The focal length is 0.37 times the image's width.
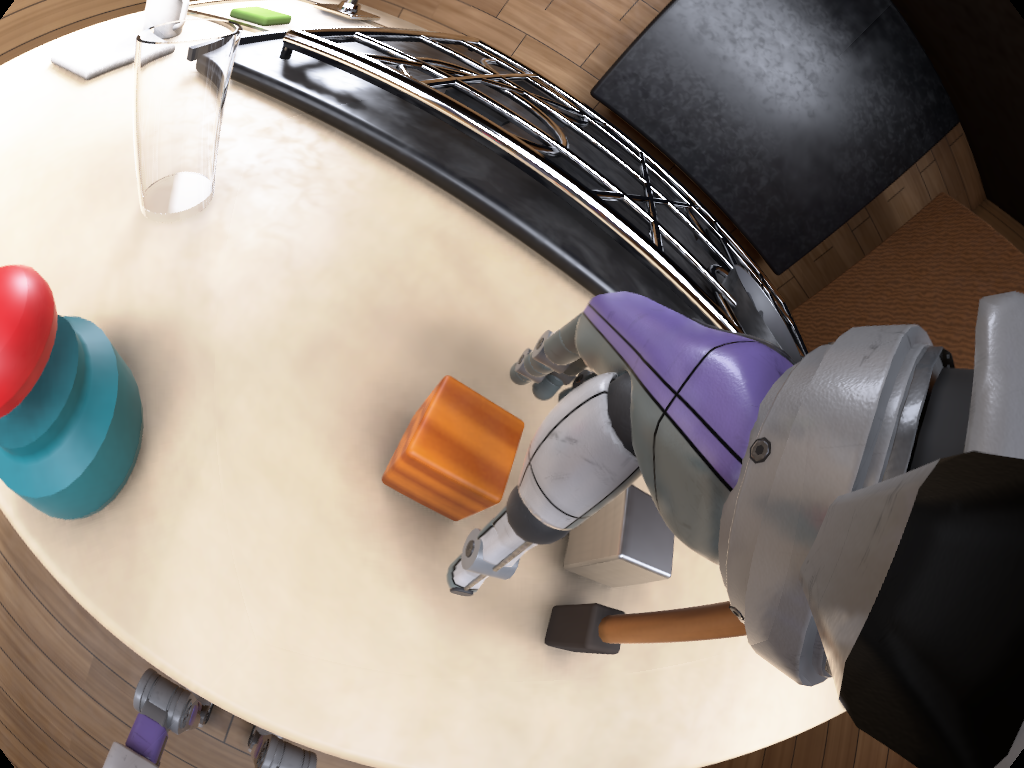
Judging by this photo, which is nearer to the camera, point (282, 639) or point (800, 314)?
point (282, 639)

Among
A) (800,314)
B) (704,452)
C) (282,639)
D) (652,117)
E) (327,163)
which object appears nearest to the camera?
(704,452)

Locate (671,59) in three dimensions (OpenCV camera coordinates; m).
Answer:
(0.519, -1.057, 0.834)

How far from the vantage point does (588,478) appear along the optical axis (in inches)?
3.58

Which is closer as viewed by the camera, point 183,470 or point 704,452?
point 704,452

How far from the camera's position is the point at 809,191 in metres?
0.97

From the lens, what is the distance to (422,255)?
0.28 metres

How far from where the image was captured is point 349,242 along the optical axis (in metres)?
0.25

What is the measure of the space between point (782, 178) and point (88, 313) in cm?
166.3

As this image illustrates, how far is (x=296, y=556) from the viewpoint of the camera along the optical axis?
5.63 inches

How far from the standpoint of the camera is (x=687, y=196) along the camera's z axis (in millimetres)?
910

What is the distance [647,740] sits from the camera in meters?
0.17

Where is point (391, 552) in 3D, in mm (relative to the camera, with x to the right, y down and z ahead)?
(-60, 84, 169)

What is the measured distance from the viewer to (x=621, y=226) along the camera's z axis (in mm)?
385

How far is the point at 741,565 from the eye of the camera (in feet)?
0.15

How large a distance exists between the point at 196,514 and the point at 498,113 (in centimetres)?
54.7

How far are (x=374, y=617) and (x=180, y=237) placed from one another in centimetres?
26.2

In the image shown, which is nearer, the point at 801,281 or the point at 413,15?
the point at 413,15

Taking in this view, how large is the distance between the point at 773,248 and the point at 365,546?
1634 millimetres

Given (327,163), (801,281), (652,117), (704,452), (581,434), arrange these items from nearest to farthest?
(704,452) < (581,434) < (327,163) < (652,117) < (801,281)

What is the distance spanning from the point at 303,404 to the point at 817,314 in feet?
4.79

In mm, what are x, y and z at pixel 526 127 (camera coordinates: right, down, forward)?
(20, -352, 438)

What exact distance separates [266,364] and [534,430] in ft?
0.58
